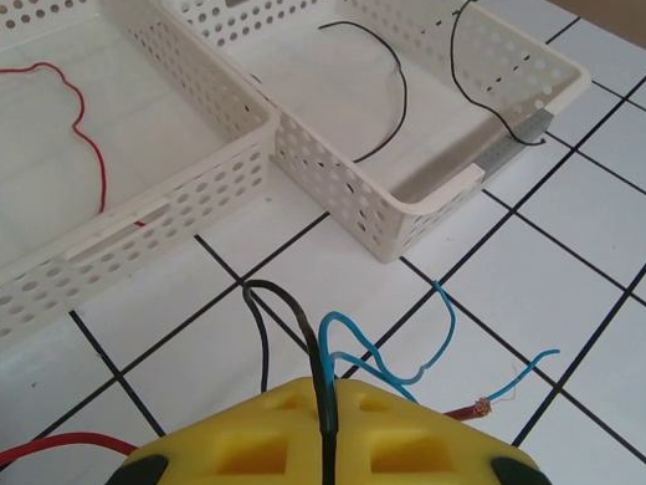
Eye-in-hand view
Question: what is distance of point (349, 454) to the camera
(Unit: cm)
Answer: 6.6 cm

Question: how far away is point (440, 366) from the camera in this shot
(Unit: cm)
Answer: 32.5 cm

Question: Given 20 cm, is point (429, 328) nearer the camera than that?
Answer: no

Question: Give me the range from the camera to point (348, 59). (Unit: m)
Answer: 0.485 m

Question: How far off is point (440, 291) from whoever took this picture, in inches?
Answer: 14.0 in

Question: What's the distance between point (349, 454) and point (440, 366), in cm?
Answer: 27.4 cm

